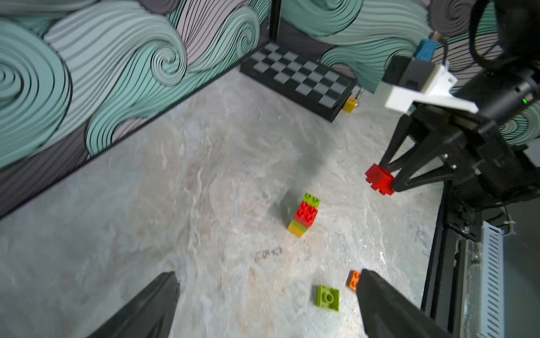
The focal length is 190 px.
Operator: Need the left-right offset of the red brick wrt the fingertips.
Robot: Right 16.2cm.
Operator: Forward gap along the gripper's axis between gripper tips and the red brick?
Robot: 18.3cm.
